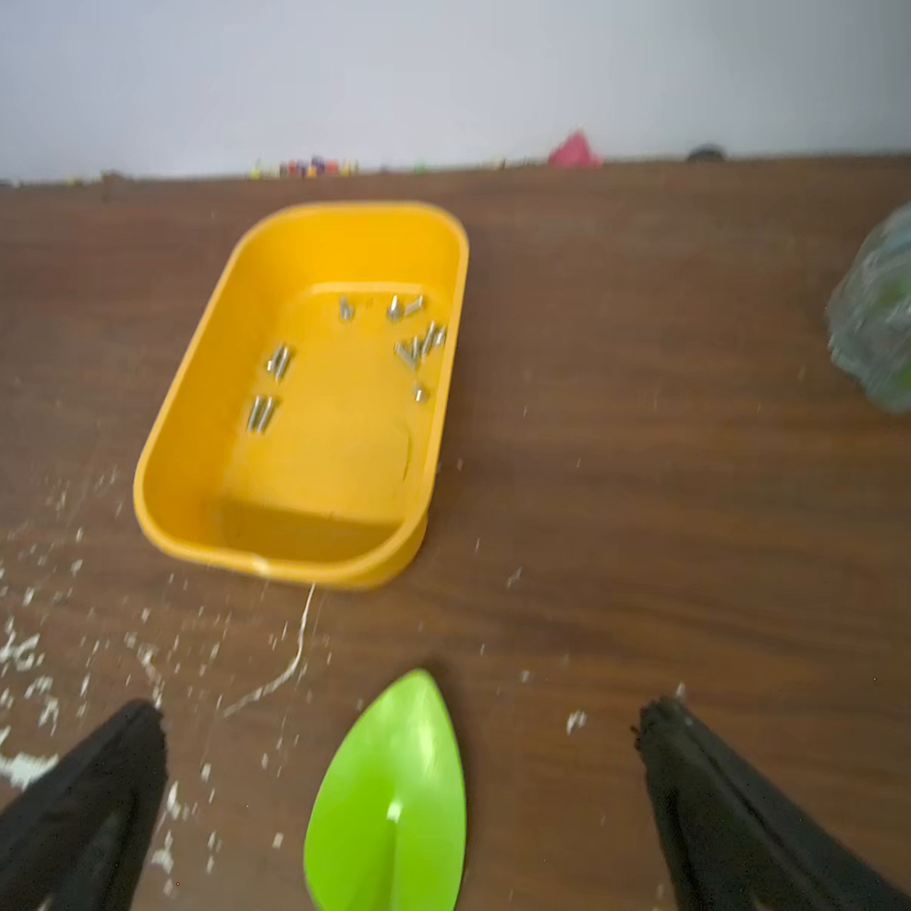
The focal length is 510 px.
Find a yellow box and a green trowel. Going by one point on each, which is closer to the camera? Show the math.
Yellow box: pixel (299, 501), depth ≈ 33.0 cm
Green trowel: pixel (386, 830), depth ≈ 24.1 cm
Comparison: 24.1 < 33.0
Closer to the camera: green trowel
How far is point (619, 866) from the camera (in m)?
0.222
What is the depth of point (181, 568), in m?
0.321
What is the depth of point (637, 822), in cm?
22.9
